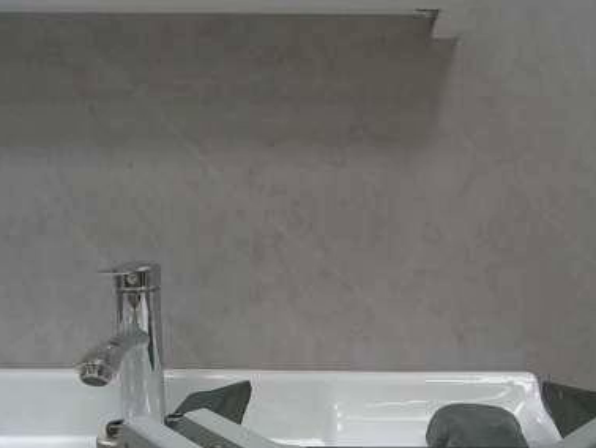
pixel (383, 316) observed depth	26.0 in
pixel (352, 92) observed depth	26.2 in
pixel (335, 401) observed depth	25.1 in
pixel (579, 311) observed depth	25.2 in
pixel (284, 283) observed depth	26.5 in
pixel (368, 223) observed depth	26.1 in
